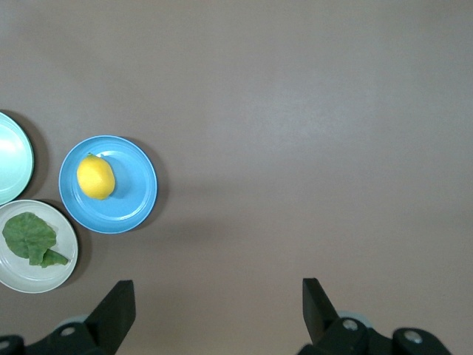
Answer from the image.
Determine whether the lemon is positioned to the right of the gripper in the frame. -> no
In the gripper frame, what's the up/down move from the current aim to the lemon in mm? -> Around 17 mm up, I think.
Along the tool's pointing axis, how far past the tip is the lemon in mm? -> Around 372 mm forward.
